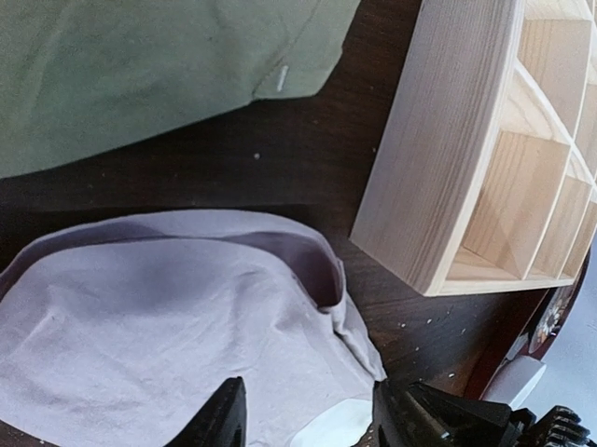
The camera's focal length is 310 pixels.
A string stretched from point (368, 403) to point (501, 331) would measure 182 mm.
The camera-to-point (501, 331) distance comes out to 281 mm.
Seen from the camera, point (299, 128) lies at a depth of 109 mm.
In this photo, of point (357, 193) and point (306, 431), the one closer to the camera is point (357, 193).
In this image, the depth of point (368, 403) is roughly 201 mm.
